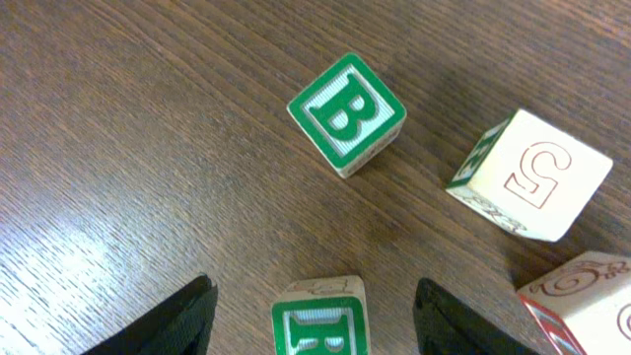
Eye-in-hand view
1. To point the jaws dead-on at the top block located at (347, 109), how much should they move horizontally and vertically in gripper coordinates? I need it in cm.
Right 1.2 centimetres and up 4.7 centimetres
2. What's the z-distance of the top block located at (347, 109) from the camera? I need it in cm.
10.8 centimetres
